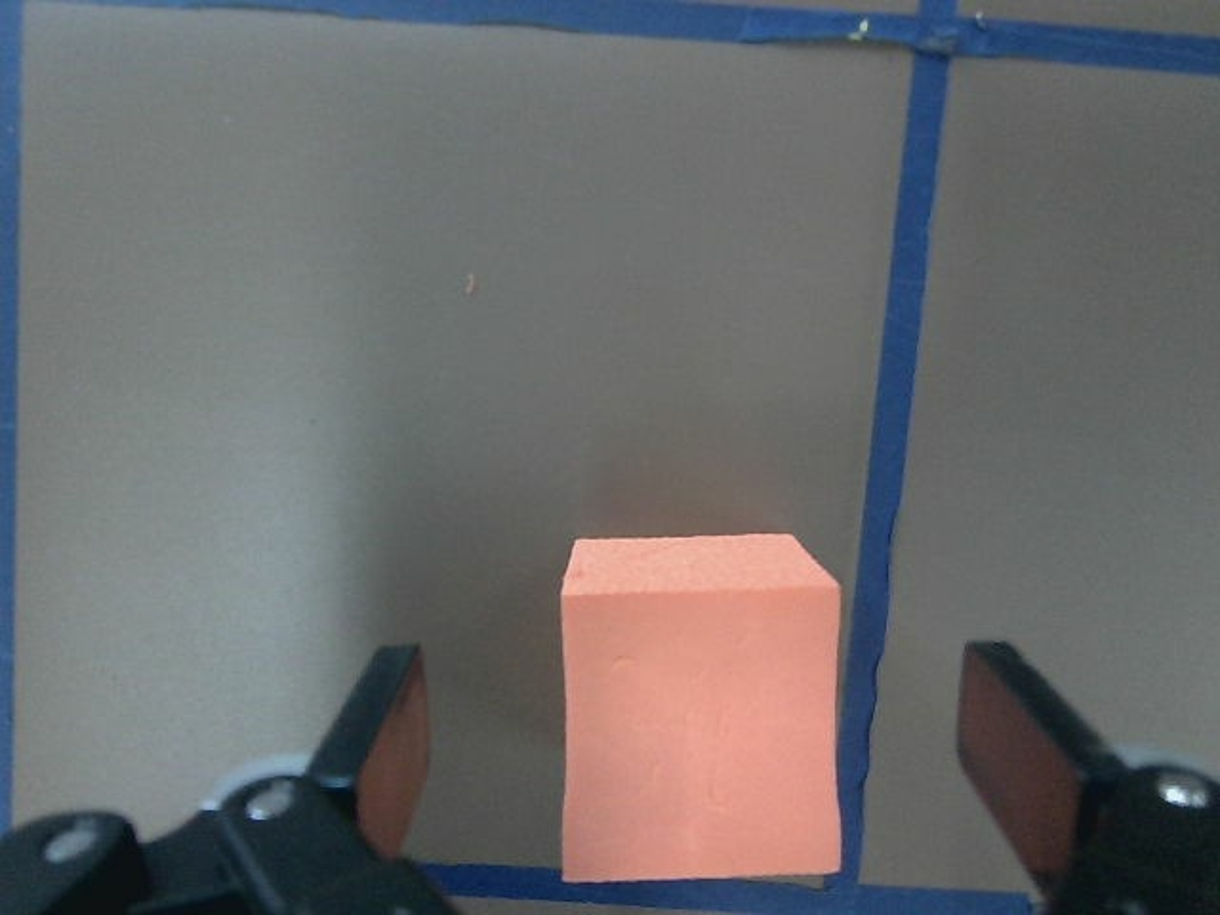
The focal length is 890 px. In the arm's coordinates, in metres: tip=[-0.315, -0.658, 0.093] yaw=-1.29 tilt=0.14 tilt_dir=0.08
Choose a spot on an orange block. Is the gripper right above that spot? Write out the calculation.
Orange block: at (700, 639)
Where the gripper would land: (680, 630)
Offset right in the image ≈ 0.004 m
Offset up in the image ≈ -0.002 m
Image right, in the arm's axes = (cos(yaw), sin(yaw)) = (cos(-1.29), sin(-1.29)) = (0.277, -0.961)
Image up, in the arm's axes = (-sin(yaw), cos(yaw)) = (0.961, 0.277)
Move = offset right · image right + offset up · image up = 0.004 · (0.277, -0.961) + (-0.002) · (0.961, 0.277) = (-0.001, -0.004) m
Target = tip + move = (-0.315, -0.658) + (-0.001, -0.004) = (-0.316, -0.662) m
Length of the move = √((-0.001)² + (-0.004)²) = 0.004 m
Lined up (within 0.02 m)? 0.004 < 0.02, so yes
